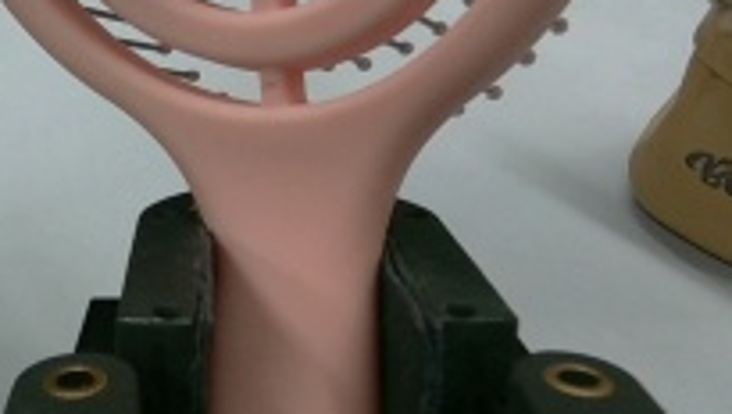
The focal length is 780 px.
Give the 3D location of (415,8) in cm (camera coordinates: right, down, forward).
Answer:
(0.5, -2.0, 7.9)

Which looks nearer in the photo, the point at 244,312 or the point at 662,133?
the point at 244,312

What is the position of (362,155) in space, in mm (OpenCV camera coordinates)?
(-1, -5, 78)

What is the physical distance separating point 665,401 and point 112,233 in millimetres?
182

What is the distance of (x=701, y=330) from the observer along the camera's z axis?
248 mm

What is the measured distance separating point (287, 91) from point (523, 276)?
0.636 feet

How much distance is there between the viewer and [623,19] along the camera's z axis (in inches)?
15.23

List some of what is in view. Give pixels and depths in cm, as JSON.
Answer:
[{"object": "handle", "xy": [291, 319], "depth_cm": 7.8}]

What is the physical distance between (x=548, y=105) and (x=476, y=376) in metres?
0.276

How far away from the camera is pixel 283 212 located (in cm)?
7.8

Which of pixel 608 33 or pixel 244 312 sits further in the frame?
pixel 608 33

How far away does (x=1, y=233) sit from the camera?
27.0 centimetres

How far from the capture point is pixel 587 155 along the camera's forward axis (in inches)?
12.21

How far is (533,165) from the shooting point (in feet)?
1.000

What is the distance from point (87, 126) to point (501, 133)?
0.561 feet

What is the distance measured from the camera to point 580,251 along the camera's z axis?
0.889ft

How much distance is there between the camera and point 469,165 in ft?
0.999

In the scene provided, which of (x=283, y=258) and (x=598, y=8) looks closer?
(x=283, y=258)
